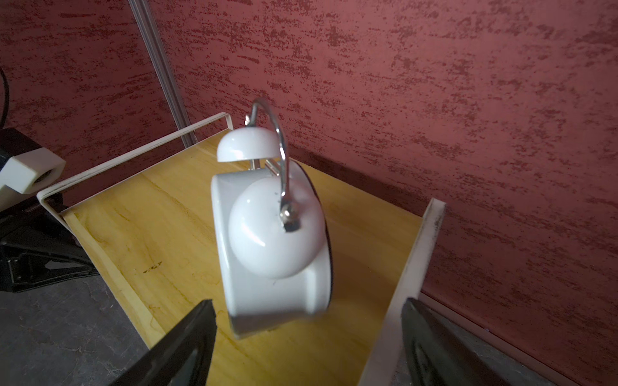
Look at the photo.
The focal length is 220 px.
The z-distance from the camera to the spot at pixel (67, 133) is 21 inches.
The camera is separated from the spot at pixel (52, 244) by 9 inches.
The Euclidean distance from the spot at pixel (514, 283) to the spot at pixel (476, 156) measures 9 inches.
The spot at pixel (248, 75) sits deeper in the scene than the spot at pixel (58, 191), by 11 inches.
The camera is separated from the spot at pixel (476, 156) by 12 inches.
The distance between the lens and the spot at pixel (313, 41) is 14 inches.
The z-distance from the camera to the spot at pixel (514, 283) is 14 inches.
